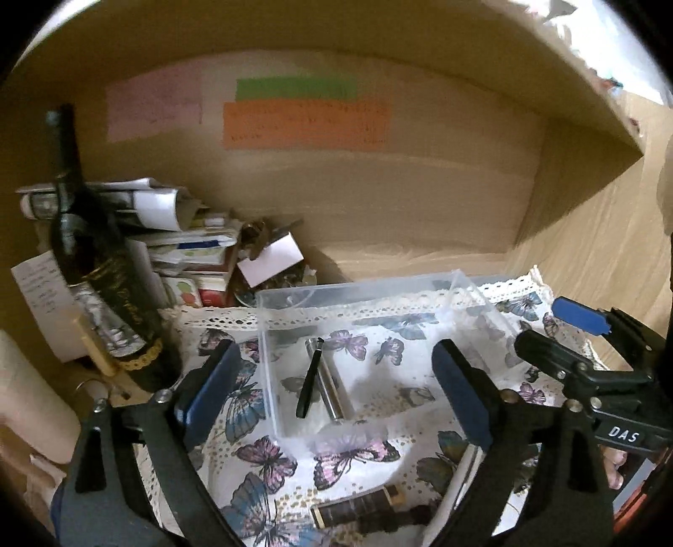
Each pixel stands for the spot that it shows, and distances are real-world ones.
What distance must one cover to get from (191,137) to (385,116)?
0.243 m

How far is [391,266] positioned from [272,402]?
30.9 cm

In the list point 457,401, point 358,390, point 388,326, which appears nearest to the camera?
point 457,401

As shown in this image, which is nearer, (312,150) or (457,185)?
(312,150)

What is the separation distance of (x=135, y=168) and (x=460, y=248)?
53.0cm

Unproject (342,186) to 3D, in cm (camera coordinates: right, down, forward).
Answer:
(0.7, -11.3, 32.8)

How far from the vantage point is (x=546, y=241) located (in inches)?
14.03

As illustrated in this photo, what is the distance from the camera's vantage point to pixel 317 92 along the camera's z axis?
0.251 metres

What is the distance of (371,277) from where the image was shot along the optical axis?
42.4 centimetres

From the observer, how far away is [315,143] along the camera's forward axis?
0.290 meters

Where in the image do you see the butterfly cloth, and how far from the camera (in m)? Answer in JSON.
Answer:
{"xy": [269, 459], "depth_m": 0.177}

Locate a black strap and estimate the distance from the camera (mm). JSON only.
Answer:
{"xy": [308, 386], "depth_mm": 238}

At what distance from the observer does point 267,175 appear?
0.301 meters

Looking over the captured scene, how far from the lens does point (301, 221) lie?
13.65 inches

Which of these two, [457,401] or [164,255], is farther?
[164,255]

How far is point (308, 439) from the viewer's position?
0.141 meters

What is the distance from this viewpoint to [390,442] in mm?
201

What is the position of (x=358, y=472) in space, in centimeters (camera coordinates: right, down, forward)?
(1.9, 17.3, 17.4)

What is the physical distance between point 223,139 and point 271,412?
293 millimetres

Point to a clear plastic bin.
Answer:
[459,282]

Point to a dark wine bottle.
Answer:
(105, 295)
